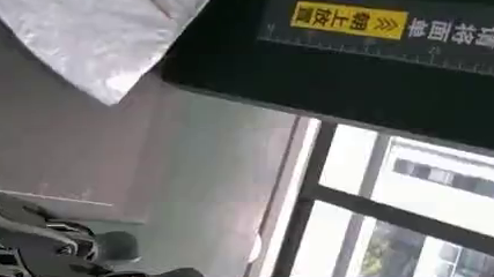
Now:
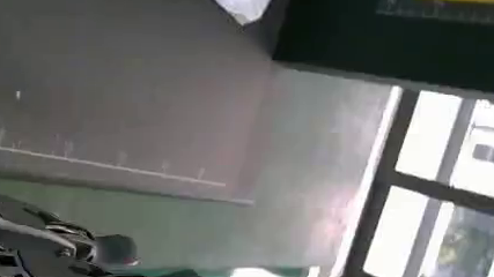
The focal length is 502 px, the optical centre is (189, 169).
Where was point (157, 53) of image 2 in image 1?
[31, 74]
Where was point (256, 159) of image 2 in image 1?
[149, 180]
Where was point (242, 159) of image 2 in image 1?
[133, 180]
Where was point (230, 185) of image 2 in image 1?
[121, 206]
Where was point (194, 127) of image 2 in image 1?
[77, 148]
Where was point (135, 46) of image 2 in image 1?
[4, 67]
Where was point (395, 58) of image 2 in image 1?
[273, 84]
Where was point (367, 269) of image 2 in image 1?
out of view
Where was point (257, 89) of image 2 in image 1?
[148, 110]
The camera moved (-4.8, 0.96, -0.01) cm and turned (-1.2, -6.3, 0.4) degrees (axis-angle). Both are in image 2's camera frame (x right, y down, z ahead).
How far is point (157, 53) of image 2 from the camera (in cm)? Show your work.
In image 1: (31, 74)
Lens distortion: small
Without the rotation = (31, 74) rotated by (1.2, 6.3, -0.4) degrees = (89, 67)
Shift in x = 89 − 157 = -68 px
Pixels from centre = 89 − 189 = -100 px
Depth = (focal length × move right − pixels from centre × move ahead) / shift = (502 × (-4.8) − (-100) × (-0.01)) / (-68) = (-2409.6 − 1) / (-68) = -2410.6 / (-68) = 35.4 cm
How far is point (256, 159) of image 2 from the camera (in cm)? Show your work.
In image 1: (149, 180)
Lens distortion: small
Without the rotation = (149, 180) rotated by (1.2, 6.3, -0.4) degrees = (204, 170)
Shift in x = 204 − 256 = -52 px
Pixels from centre = 204 − 189 = 15 px
Depth = (focal length × move right − pixels from centre × move ahead) / shift = (502 × (-4.8) − 15 × (-0.01)) / (-52) = (-2409.6 − (-0.15)) / (-52) = -2409.45 / (-52) = 46.3 cm
